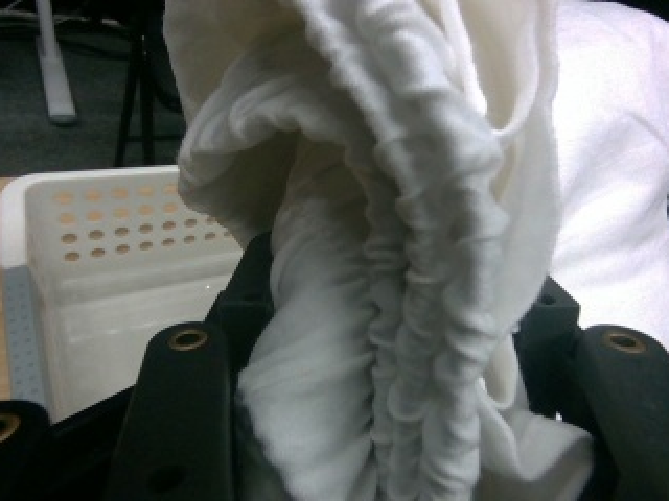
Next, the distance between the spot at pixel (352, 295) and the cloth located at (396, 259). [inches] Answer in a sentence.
The 3D distance between the spot at pixel (352, 295) and the cloth located at (396, 259) comes to 0.4 in.
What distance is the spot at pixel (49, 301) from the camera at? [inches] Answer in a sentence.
The distance between the lens and the spot at pixel (49, 301) is 10.1 in.
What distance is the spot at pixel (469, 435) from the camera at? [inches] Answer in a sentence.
The distance between the lens and the spot at pixel (469, 435) is 2.4 in.
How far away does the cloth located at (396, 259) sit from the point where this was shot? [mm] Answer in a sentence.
The distance between the lens and the cloth located at (396, 259) is 66 mm.
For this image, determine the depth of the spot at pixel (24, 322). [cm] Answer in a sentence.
The estimated depth of the spot at pixel (24, 322) from the camera is 18.8 cm.
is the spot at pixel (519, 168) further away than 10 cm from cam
No
